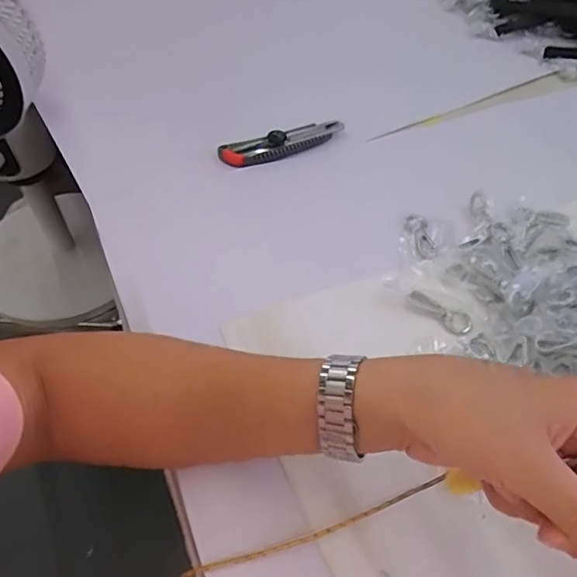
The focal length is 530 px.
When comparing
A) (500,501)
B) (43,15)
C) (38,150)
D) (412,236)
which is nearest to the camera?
(500,501)

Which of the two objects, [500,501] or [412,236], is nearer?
[500,501]

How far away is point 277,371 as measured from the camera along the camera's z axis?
319mm

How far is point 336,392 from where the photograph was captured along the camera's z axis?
0.963 ft

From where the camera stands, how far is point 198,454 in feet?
1.11

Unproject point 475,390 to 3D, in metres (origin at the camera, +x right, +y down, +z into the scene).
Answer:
(0.098, 0.054, 0.277)

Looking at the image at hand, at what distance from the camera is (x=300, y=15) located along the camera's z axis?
0.96 meters

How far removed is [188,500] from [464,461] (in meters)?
0.19

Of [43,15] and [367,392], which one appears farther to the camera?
[43,15]

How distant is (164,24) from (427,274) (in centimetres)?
75.2

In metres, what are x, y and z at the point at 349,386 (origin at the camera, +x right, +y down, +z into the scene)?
(0.034, 0.054, 0.293)

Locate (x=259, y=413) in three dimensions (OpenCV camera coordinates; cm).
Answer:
(-1.7, 7.6, 32.2)

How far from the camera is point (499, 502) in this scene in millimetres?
299

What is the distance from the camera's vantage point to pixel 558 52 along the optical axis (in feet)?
2.45

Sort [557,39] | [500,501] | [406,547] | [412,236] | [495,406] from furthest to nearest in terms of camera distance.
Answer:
1. [557,39]
2. [412,236]
3. [406,547]
4. [500,501]
5. [495,406]

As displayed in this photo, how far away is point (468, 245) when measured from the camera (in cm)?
49.8

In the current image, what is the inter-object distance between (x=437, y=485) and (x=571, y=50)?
0.70 metres

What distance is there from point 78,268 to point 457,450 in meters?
0.77

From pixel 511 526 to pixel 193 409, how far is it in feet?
0.68

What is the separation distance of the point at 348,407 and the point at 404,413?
1.18 inches

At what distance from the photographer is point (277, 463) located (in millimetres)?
376

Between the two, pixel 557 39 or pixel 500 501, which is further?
pixel 557 39

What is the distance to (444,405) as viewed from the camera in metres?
0.28
